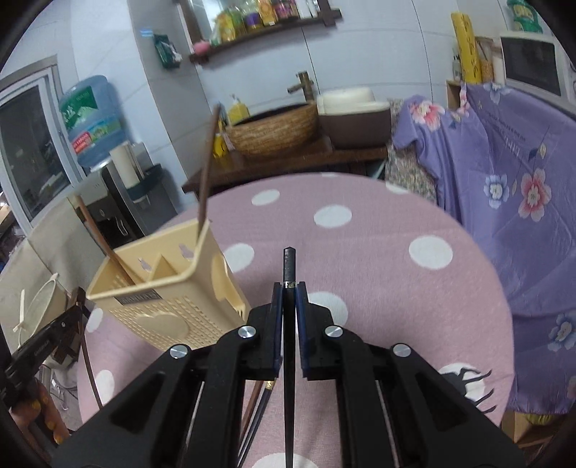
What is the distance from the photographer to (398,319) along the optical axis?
0.718 feet

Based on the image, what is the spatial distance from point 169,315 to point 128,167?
74.7cm

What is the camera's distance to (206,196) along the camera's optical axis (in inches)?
6.83

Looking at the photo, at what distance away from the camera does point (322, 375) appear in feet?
0.218

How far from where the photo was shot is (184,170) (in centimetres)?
86.1

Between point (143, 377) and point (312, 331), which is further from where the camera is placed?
point (312, 331)

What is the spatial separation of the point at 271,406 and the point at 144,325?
0.151 m

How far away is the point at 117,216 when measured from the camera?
703mm

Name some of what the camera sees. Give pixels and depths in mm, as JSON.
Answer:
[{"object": "black chopstick", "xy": [289, 324], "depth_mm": 116}, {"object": "cloth", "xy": [257, 403], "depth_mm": 181}]

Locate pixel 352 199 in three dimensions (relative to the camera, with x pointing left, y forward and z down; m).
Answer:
(-0.128, 0.429, -0.067)

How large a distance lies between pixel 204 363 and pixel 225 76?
1237 millimetres

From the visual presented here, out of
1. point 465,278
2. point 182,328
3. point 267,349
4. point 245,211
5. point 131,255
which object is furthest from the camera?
point 245,211

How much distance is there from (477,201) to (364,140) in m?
0.446

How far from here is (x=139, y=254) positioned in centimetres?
19.9

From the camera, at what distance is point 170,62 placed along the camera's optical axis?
63.9cm

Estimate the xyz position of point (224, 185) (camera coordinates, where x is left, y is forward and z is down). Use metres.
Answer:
(0.254, 0.839, -0.187)

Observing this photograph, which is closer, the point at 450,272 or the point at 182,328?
the point at 182,328

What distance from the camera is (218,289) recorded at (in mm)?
169
